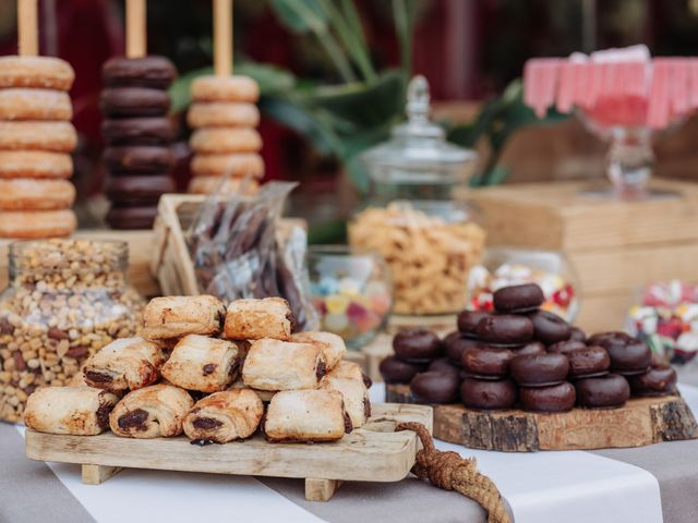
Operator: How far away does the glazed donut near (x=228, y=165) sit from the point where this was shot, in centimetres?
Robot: 178.6 centimetres
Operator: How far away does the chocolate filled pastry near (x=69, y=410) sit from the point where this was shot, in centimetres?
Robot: 129.3 centimetres
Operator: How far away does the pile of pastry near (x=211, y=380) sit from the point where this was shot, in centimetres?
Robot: 129.9 centimetres
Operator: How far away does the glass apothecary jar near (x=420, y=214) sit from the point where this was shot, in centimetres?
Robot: 188.4 centimetres
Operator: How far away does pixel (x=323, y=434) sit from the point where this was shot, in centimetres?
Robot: 126.4 centimetres
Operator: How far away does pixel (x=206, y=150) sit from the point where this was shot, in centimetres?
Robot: 179.7 centimetres
